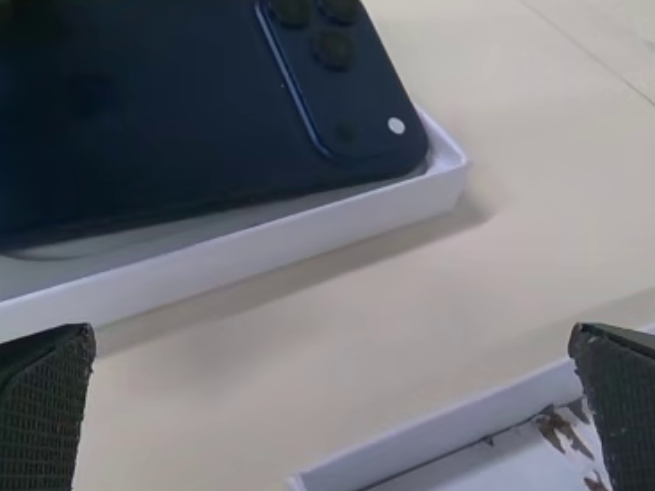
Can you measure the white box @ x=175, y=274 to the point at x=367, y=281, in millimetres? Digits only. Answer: 57
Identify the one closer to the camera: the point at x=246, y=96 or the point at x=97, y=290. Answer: point at x=97, y=290
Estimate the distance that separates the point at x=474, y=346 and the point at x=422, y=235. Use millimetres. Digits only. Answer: 43
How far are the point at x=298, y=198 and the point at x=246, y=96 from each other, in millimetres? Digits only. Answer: 36
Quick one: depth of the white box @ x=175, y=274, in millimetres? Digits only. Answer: 189
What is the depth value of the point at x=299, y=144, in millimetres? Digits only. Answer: 217
